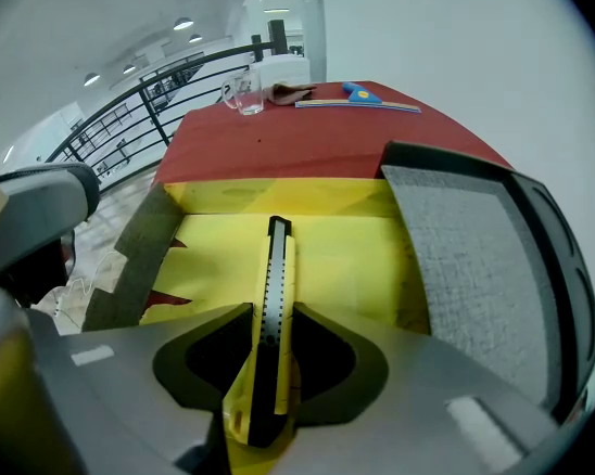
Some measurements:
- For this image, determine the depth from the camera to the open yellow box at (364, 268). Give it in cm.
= 12.9
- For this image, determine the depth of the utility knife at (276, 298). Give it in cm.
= 10.9
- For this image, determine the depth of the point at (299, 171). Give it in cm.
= 20.2
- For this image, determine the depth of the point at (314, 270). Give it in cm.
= 13.1
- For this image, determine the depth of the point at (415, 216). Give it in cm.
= 9.1
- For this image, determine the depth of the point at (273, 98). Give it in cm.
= 34.5
